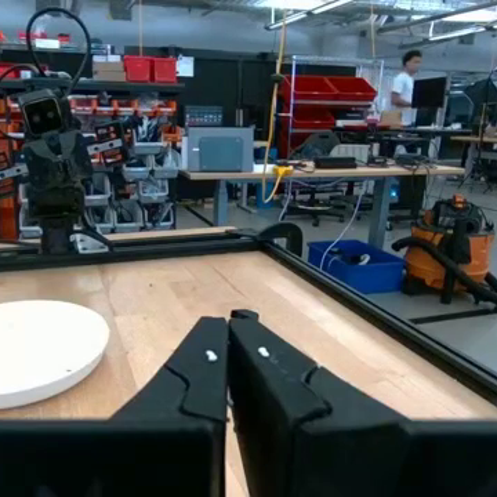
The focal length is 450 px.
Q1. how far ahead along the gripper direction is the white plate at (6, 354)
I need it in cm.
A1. 29.9 cm

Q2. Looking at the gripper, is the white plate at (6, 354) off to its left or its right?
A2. Left

